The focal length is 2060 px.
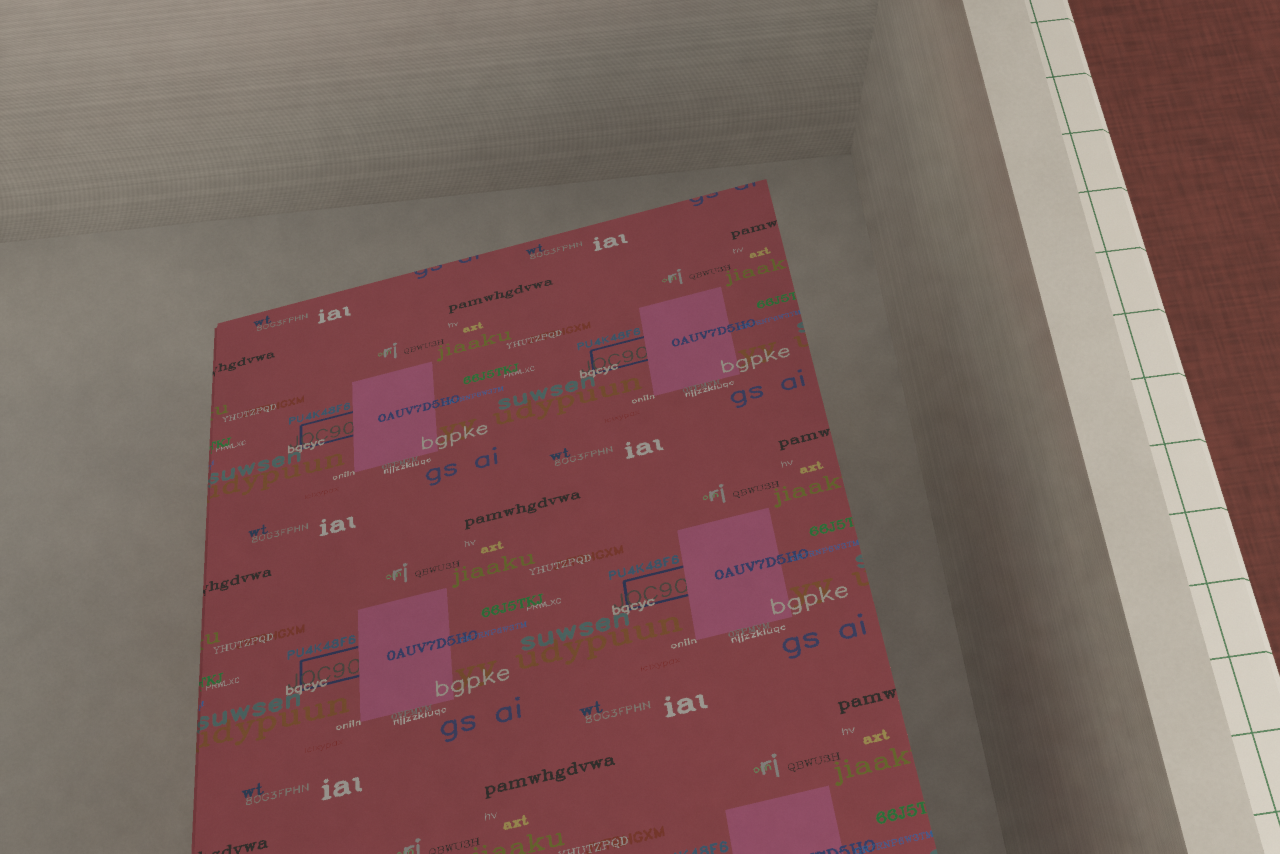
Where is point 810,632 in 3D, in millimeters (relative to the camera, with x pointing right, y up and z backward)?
(28, -34, -345)

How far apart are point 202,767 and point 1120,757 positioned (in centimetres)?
15.6

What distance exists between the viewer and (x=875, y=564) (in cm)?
46.3

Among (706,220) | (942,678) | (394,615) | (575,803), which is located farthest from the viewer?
(942,678)

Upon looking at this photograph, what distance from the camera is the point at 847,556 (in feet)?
1.161

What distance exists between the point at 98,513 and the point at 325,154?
0.323ft

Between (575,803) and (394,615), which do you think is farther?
(394,615)

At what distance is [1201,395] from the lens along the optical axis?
1.546 metres

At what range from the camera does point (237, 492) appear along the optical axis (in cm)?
40.0

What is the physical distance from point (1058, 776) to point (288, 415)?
0.165 metres

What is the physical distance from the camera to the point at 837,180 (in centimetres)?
51.1

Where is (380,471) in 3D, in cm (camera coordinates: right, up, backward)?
(-5.0, -0.9, -39.5)

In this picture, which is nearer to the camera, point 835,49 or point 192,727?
point 192,727

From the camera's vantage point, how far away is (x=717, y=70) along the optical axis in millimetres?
477

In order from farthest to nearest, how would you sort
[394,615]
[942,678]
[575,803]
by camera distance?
[942,678] → [394,615] → [575,803]

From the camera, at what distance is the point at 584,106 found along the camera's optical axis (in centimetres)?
48.2

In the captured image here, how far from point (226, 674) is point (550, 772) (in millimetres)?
68

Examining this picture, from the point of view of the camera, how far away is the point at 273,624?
375 millimetres

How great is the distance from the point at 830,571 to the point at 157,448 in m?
0.188

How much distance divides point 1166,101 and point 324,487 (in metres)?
1.393

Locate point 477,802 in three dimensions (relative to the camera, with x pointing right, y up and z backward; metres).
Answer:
(-0.027, -0.061, -0.338)

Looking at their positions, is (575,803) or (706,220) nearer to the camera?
(575,803)

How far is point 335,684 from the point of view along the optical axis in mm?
362
